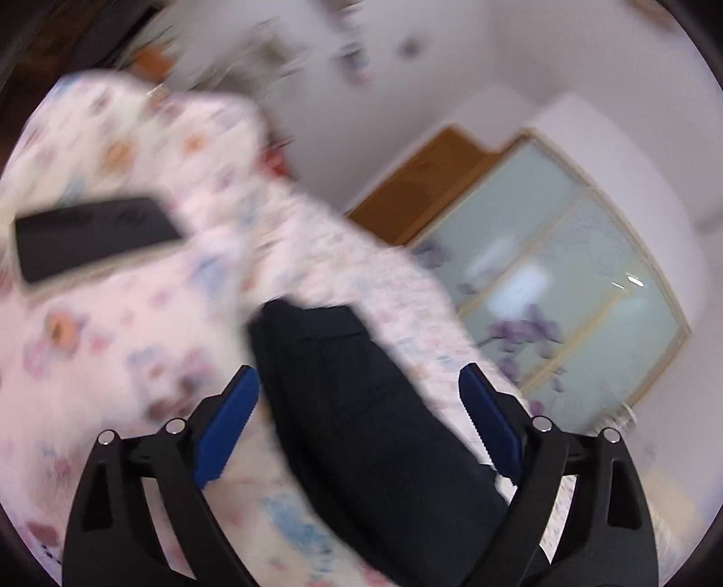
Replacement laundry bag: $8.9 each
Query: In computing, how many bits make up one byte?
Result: Eight bits
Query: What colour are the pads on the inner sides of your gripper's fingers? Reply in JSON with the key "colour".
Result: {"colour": "blue"}
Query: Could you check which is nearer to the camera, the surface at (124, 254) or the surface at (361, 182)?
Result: The surface at (124, 254).
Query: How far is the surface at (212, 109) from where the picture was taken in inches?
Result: 7.5 in.
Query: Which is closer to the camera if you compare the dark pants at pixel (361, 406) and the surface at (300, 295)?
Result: The dark pants at pixel (361, 406).
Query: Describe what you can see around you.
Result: The view is tilted and shows a bed-like surface covered in a pale floral fabric, with a dark piece of folded cloth and a flat, dark rectangular object lying on it. In the background are white walls, a brown wooden panel and a large frosted-glass panel decorated with purple flowers. Two gripper fingers reach in from the bottom of the view.
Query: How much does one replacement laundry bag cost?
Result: $8.9
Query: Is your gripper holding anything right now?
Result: No, it looks open and empty.
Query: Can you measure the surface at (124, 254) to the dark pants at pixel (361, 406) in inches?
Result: 7.7 in.
